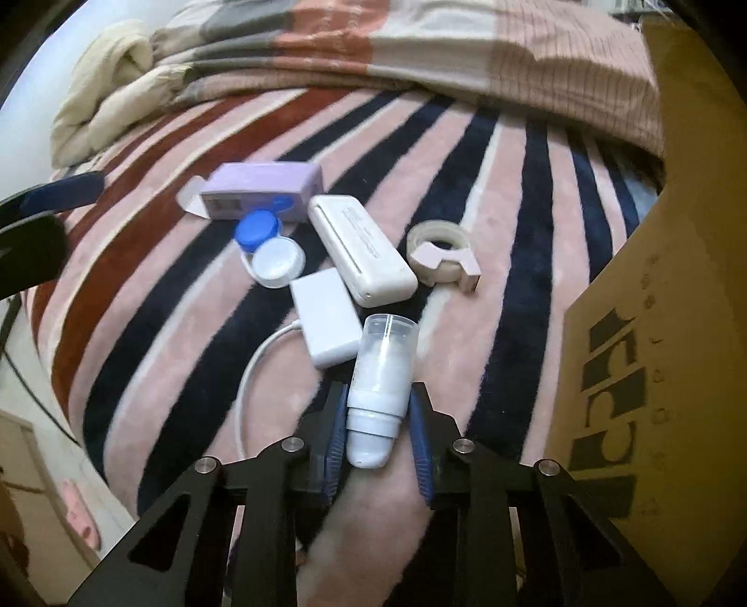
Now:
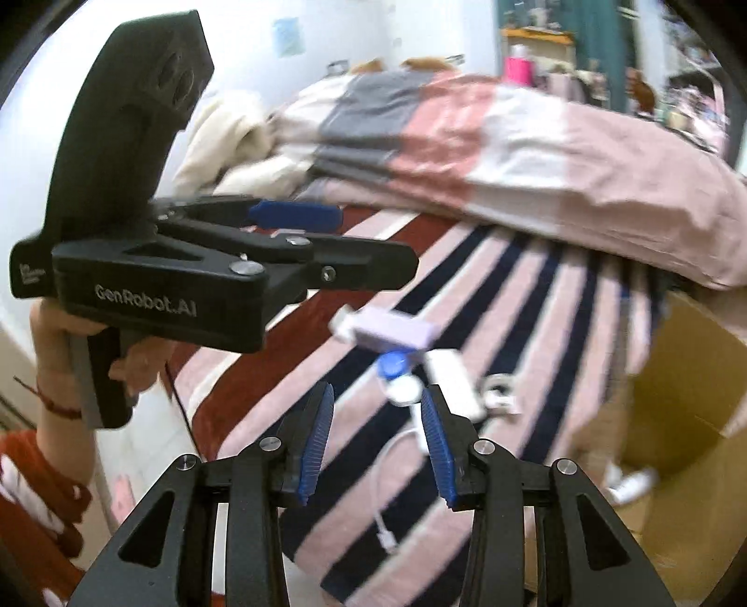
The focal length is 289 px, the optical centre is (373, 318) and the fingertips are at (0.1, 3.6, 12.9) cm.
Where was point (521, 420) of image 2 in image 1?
[482, 293]
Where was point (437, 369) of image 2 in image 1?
[329, 220]
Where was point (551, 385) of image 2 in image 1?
[517, 242]
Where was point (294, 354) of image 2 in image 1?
[138, 254]
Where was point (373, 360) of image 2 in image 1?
[233, 231]
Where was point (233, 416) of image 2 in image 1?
[74, 359]
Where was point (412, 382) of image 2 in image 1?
[287, 245]
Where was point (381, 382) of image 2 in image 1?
[245, 259]
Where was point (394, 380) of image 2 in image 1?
[260, 247]
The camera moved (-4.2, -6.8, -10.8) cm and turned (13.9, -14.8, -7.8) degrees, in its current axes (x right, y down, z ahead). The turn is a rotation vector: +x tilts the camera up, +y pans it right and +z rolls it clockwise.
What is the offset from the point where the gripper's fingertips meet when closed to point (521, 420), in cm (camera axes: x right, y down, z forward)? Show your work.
Same point in image 1: (482, 293)
Lens distortion: too large to triangulate
Estimated depth: about 24.3 cm
Right of the camera: about 14.5 cm
Down from the camera: about 10.0 cm
From the fingertips = (right, down, depth) - fingertips = (14.5, 10.0, 24.3) - (0.1, 3.6, 12.9) = (14.4, 6.4, 11.4) cm
Would closing now pinch that exact spot? no
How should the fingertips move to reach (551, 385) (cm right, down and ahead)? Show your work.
Same point in image 1: (517, 242)
Lens distortion: too large to triangulate
Estimated depth: about 26.1 cm
Right of the camera: about 19.1 cm
Down from the camera: about 7.1 cm
From the fingertips = (right, down, depth) - fingertips = (19.1, 7.1, 26.1) - (0.1, 3.6, 12.9) = (19.0, 3.5, 13.2) cm
Would closing now pinch that exact spot? no
